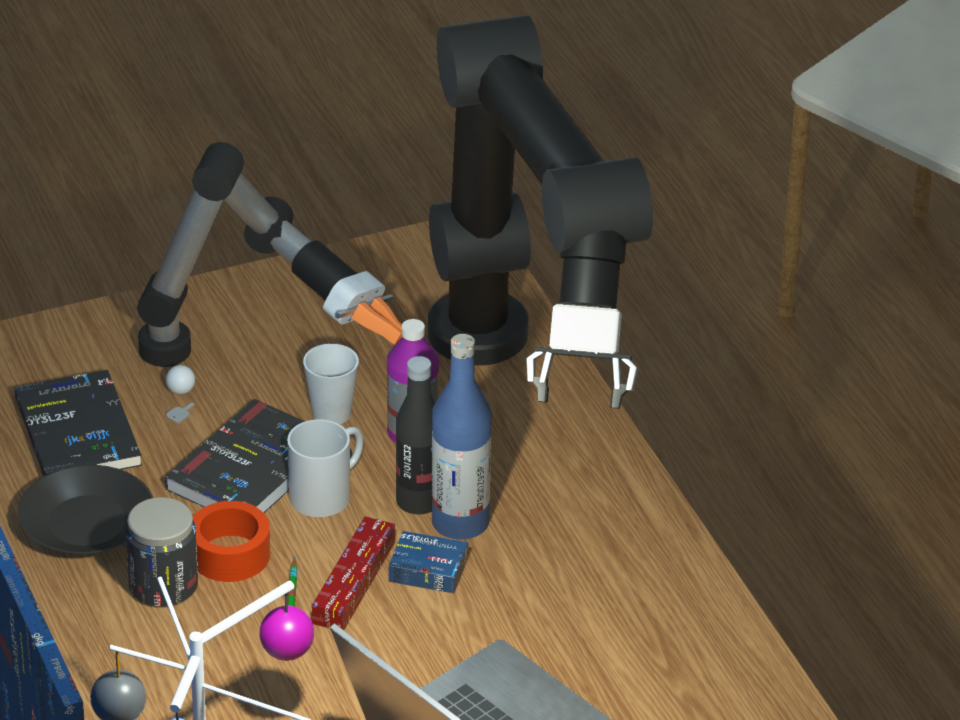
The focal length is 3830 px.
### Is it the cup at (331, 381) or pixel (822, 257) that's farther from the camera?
pixel (822, 257)

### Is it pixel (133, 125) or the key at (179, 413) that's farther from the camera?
pixel (133, 125)

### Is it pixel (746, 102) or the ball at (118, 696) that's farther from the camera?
pixel (746, 102)

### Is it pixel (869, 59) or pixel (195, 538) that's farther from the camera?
pixel (869, 59)

